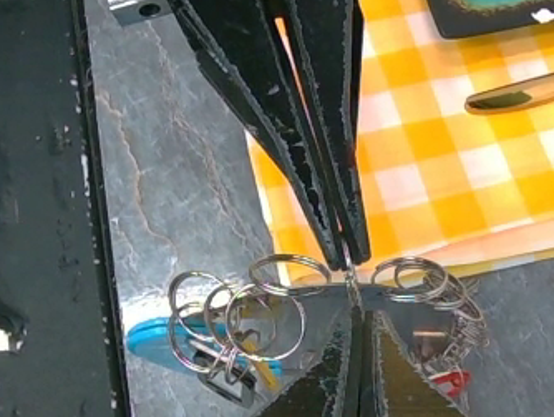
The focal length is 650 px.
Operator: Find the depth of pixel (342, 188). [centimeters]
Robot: Its depth is about 15.9 cm.
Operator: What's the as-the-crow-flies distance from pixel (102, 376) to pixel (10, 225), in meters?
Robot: It's about 0.098 m.
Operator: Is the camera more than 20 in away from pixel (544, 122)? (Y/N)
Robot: N
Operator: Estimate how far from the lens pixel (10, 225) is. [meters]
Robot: Somewhere near 0.370 m.
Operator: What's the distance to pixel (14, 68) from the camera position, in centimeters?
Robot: About 41.0 cm.
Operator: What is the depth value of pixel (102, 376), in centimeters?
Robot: Pixel (102, 376) sits about 33.6 cm away.
